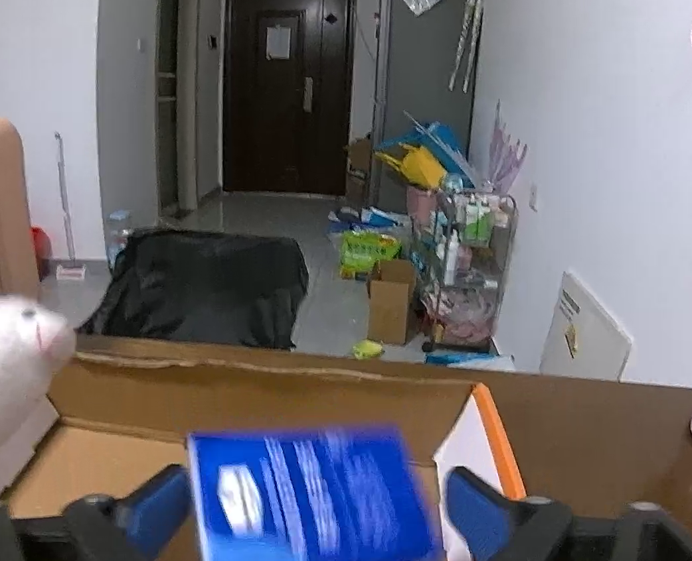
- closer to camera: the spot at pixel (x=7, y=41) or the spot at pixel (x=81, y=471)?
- The spot at pixel (x=81, y=471)
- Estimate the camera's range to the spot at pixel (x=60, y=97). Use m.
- 2.25 metres
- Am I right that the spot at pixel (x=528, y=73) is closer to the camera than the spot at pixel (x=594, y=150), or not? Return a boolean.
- False
